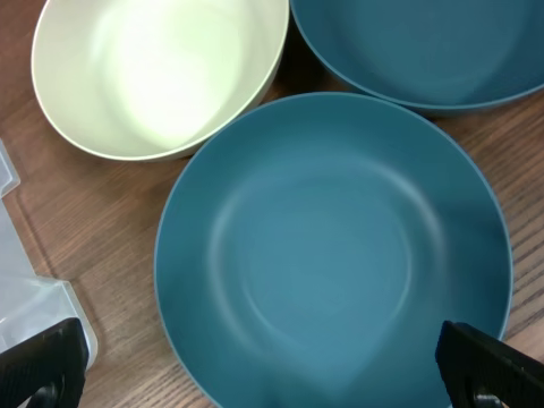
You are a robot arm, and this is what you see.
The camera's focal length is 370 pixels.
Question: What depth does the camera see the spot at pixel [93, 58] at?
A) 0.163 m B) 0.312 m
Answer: B

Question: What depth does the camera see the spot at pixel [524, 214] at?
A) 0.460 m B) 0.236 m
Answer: B

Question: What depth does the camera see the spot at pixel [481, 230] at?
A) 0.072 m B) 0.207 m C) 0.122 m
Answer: B

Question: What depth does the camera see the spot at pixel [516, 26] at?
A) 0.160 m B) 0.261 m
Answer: B

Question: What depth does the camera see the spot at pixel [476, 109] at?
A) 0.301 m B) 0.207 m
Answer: B

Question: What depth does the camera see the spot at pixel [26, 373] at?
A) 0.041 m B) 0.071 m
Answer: B

